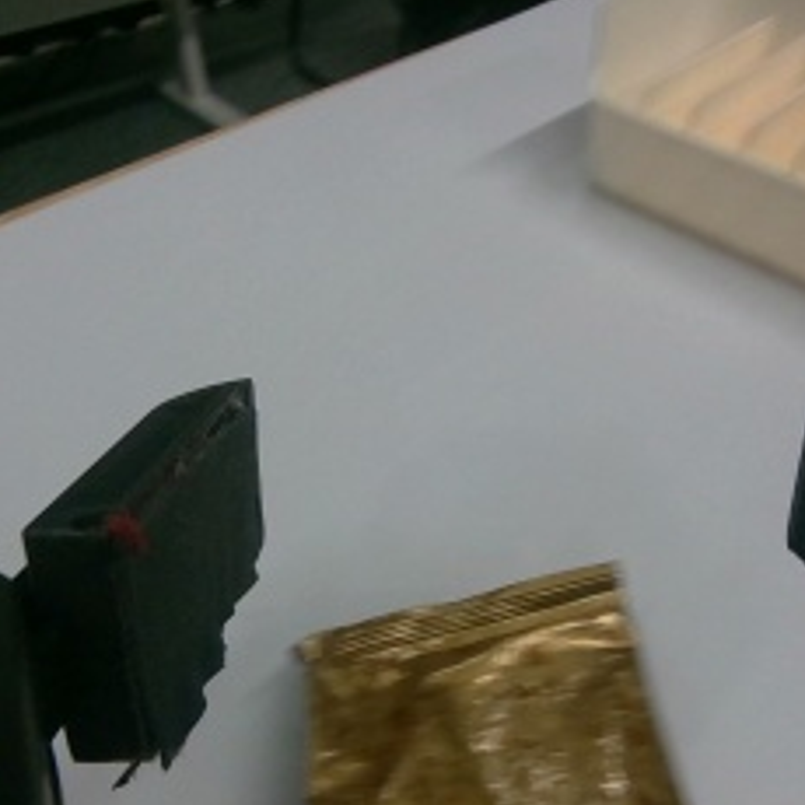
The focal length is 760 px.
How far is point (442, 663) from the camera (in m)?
0.184
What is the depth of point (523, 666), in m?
0.186
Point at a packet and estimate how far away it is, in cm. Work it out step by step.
Position in the image: (477, 694)
Opposite edges: (312, 708), (644, 694)
Span in pixels = √((644 - 312)² + (708 - 694)²) = 332 px
Real span ≈ 8.1 cm
Distance = focal length × real span / span in pixels = 760 × 8.1 / 332 = 18.5 cm
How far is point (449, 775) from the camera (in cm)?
16.5
